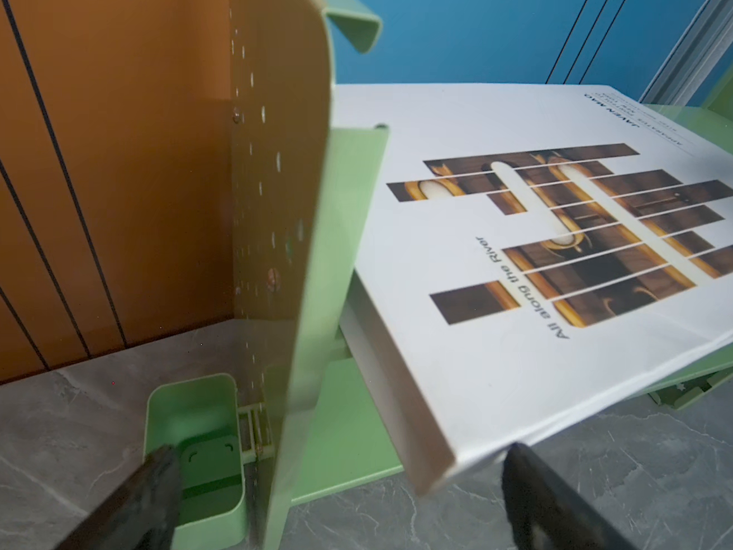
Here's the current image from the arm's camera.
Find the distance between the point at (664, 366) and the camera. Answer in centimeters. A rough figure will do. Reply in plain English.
The camera is separated from the point at (664, 366) by 12 centimetres.
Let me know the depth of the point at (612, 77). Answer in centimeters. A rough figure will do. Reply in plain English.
From where the picture was taken, the point at (612, 77) is about 54 centimetres away.
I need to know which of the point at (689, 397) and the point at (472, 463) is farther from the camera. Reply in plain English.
Comparing the point at (689, 397) with the point at (472, 463), the object at greater depth is the point at (689, 397).
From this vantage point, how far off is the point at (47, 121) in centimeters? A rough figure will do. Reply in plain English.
From where the picture was taken, the point at (47, 121) is about 24 centimetres away.
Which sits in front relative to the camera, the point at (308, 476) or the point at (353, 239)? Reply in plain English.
Between the point at (308, 476) and the point at (353, 239), the lens is nearest to the point at (353, 239).
